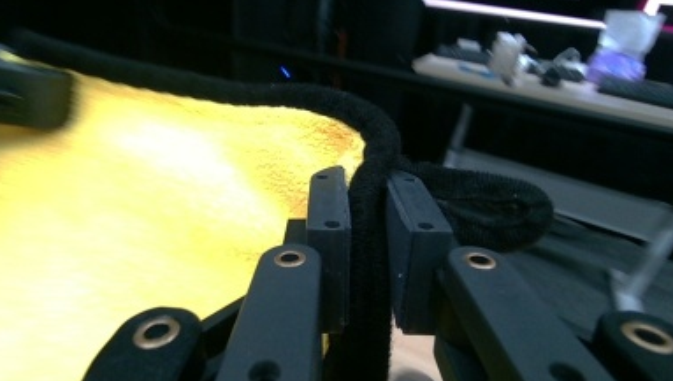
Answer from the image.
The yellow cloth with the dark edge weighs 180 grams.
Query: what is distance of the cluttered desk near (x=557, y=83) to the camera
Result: 997 mm
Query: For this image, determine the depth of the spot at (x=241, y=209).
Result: 132 mm
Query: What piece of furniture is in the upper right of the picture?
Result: a cluttered desk
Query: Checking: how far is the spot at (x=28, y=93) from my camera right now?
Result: 143 mm
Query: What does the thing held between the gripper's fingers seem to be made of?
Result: soft fabric
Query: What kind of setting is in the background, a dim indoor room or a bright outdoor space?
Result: a dim indoor room
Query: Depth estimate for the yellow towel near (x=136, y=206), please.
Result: 140 mm
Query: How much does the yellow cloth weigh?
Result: 180 grams
